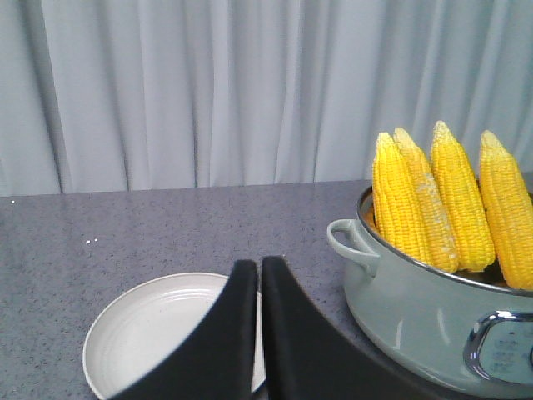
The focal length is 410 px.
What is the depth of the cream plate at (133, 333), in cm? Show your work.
Physical size ≈ 17.3 cm
Edge pixels: (85, 375), (204, 272)
Size in pixels = √((204 − 85)² + (375 − 272)²) = 157 px
Distance from the camera = focal length × physical size / size in pixels = 410 × 17.3 / 157 = 45.2 cm
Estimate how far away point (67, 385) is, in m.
0.398
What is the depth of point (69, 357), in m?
0.427
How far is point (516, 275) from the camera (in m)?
0.442
